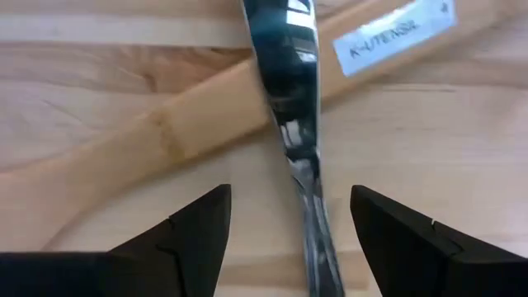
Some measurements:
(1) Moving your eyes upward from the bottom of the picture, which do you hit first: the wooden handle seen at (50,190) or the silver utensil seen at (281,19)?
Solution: the wooden handle
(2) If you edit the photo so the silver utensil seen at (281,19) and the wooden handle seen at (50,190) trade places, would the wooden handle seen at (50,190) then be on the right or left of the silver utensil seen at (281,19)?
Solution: right
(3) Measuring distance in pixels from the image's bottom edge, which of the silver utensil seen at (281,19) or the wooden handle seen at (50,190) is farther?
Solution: the silver utensil
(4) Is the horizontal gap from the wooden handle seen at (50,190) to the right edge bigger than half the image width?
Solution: yes
